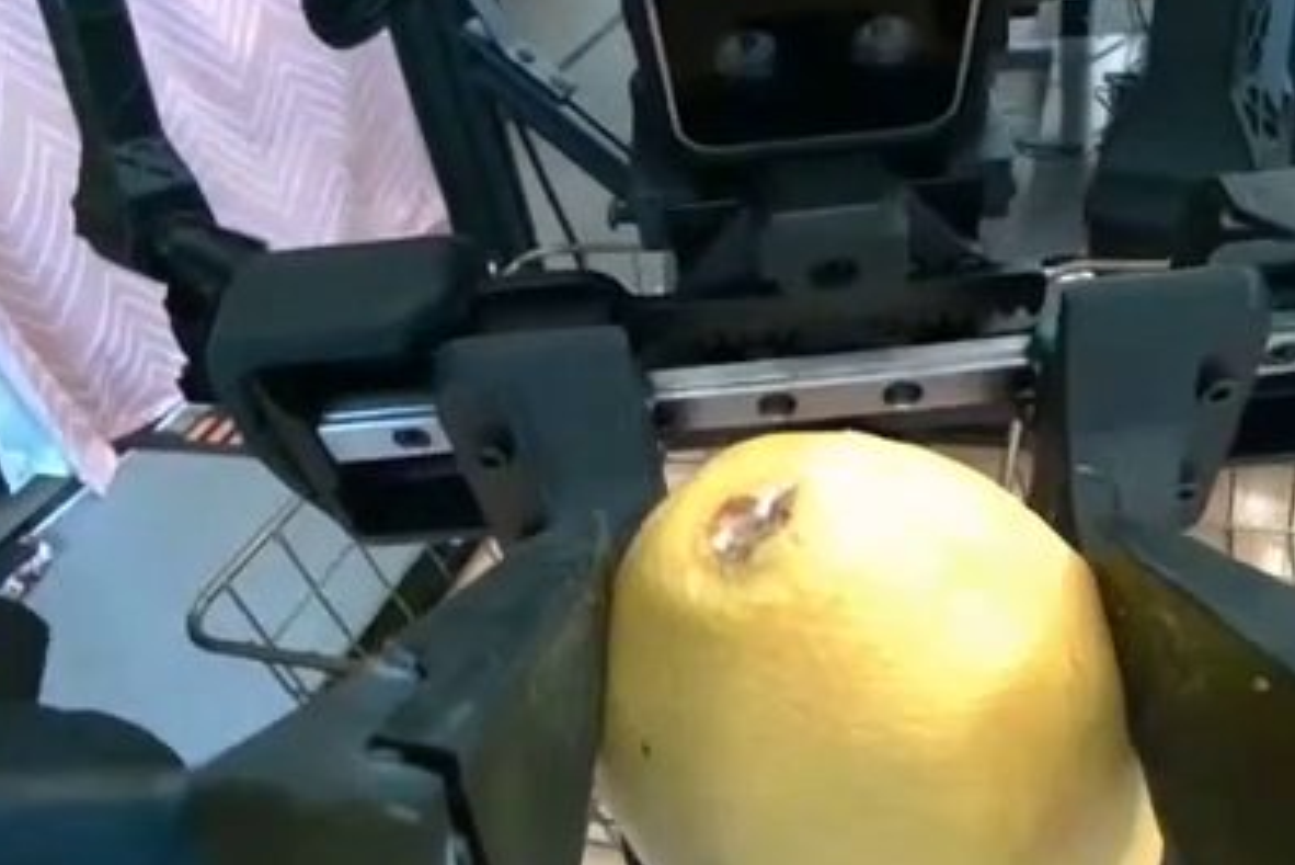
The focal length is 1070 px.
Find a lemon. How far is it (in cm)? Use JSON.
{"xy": [872, 787], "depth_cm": 8.2}
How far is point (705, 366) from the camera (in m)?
0.174
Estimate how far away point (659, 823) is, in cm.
9.1
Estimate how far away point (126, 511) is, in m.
2.140
